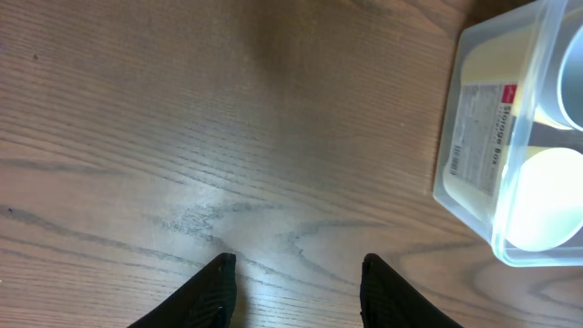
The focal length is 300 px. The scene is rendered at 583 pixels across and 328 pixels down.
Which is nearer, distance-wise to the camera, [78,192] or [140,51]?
[140,51]

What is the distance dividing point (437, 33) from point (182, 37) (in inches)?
8.48

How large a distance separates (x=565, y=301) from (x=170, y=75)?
51.7 centimetres

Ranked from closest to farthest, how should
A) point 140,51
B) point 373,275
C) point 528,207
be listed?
point 373,275
point 528,207
point 140,51

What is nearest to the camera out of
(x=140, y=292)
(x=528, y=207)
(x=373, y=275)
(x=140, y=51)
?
(x=373, y=275)

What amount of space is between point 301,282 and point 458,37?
0.905ft

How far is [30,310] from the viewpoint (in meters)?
0.268

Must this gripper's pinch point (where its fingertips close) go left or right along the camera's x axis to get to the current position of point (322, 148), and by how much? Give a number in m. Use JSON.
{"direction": "right", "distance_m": 0.027}

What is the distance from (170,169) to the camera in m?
0.254

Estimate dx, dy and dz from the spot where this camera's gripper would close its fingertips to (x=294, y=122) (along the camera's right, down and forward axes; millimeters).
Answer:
(2, -73, 165)

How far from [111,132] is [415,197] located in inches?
11.16

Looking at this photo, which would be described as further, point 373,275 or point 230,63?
point 230,63

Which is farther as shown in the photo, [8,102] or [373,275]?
[8,102]

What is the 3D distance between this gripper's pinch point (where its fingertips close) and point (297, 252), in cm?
20.5

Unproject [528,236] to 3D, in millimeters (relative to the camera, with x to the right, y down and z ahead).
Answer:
(168, 49, 209)

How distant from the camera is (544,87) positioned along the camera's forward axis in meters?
0.183

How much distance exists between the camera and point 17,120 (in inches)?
8.96

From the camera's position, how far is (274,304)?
306mm

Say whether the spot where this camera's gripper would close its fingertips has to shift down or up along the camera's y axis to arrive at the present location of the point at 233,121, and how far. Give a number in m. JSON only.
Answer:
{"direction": "up", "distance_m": 0.073}

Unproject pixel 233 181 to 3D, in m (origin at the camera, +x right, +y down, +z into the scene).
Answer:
(-0.053, 0.013, 0.265)

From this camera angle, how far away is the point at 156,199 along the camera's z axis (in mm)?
259

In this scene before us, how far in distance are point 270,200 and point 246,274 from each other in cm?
8.0

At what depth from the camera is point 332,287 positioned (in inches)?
12.23

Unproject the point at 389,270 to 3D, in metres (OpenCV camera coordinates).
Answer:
(0.026, 0.028, 0.081)

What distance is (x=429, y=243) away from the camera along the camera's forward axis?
1.031 ft

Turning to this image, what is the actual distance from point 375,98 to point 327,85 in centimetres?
4.6

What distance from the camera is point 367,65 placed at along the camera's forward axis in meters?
0.256
